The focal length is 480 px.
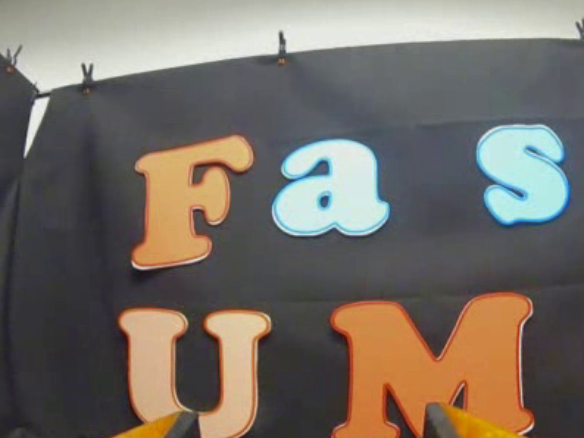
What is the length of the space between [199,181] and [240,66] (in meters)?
0.336

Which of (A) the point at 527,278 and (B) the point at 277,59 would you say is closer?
(A) the point at 527,278

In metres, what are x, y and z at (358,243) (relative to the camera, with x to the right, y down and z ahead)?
(0.106, 0.045, 0.742)

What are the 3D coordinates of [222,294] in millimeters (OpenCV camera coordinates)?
(-114, 143, 753)

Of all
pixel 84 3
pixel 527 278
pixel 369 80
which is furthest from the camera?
pixel 84 3

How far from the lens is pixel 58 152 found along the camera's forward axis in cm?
95.7

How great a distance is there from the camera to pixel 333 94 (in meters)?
0.894

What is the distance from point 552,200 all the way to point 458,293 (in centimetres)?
24.8

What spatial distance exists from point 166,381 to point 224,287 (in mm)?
210

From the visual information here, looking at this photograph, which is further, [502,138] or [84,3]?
[84,3]

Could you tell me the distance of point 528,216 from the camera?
695 millimetres

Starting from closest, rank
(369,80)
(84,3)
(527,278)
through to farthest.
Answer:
(527,278), (369,80), (84,3)

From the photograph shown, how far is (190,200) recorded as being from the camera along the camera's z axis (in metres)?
0.839

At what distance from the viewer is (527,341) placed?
61.8 centimetres

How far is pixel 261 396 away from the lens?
67.7 cm

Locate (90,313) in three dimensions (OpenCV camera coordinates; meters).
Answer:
(-0.376, 0.204, 0.796)

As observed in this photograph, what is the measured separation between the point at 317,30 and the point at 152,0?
0.816m

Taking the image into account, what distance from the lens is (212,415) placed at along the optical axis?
2.238ft

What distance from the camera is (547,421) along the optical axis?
565 mm

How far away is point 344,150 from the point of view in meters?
0.822

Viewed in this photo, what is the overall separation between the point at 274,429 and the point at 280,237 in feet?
1.175

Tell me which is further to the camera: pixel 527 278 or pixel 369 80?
pixel 369 80

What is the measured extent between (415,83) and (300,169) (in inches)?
12.34
